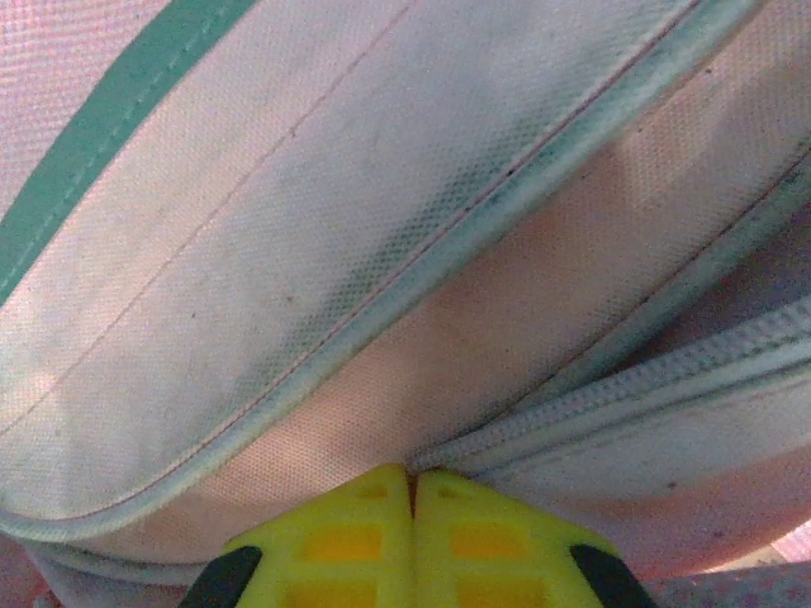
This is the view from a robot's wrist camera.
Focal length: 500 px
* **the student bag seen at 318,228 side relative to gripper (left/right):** left
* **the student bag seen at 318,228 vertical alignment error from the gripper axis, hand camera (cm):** up 5
